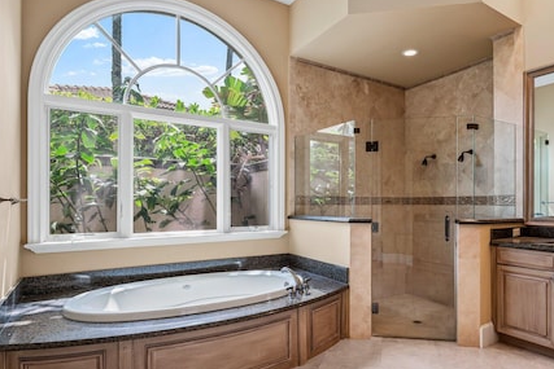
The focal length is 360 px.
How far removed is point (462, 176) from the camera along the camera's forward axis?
3202mm

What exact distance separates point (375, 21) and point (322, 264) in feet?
6.98

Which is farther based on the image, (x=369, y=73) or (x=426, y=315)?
(x=369, y=73)

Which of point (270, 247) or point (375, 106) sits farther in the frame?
point (375, 106)

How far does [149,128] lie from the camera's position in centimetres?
323

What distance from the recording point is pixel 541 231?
2.69 meters

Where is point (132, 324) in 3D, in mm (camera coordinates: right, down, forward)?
(-779, 783, 2102)

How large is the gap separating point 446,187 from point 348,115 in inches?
53.9

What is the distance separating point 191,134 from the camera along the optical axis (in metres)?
3.40

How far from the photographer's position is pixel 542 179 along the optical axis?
2725mm

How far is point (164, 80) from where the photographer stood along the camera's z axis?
3298mm

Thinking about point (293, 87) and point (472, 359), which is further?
point (293, 87)

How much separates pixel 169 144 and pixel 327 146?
1.45 metres

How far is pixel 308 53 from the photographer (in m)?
3.64

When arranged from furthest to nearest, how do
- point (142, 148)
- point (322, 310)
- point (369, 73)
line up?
point (369, 73) → point (142, 148) → point (322, 310)

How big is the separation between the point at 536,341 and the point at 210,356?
2267 mm

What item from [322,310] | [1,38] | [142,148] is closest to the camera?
[1,38]

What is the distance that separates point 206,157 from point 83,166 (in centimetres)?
95

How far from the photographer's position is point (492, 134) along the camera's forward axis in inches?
118

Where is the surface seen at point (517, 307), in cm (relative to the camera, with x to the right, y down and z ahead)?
(184, 95, 246)

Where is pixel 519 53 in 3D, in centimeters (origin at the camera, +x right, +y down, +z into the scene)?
(208, -113, 282)

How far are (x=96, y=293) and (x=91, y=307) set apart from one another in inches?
8.2

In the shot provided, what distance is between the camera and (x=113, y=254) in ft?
9.72
